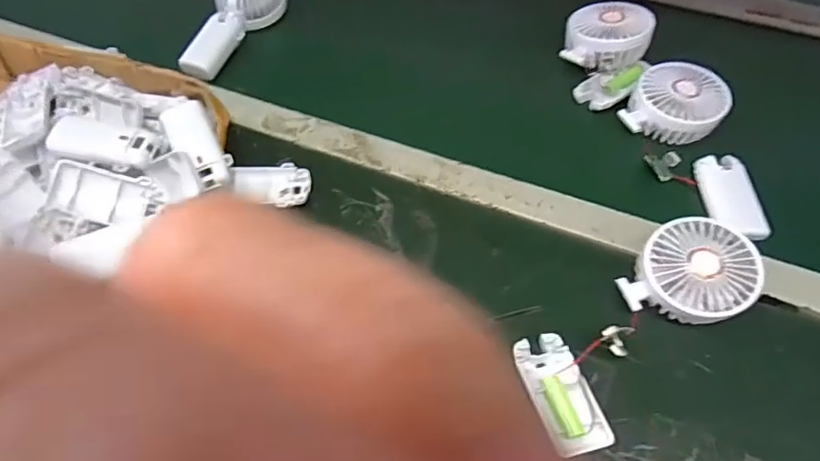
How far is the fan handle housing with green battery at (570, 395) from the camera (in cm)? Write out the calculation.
Opposite edges: (524, 338), (584, 454)
True size ≈ 10.6 cm
Size in pixels = √((584 - 524)² + (454 - 338)²) = 131 px
Focal length ≈ 520 px
Depth = focal length · true size / size in pixels = 520 · 10.6 / 131 = 42.1 cm
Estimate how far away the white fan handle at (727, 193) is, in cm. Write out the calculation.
Opposite edges: (714, 155), (749, 238)
True size ≈ 8.8 cm
Size in pixels = √((749 - 714)² + (238 - 155)²) = 90 px
Depth = focal length · true size / size in pixels = 520 · 8.8 / 90 = 50.8 cm
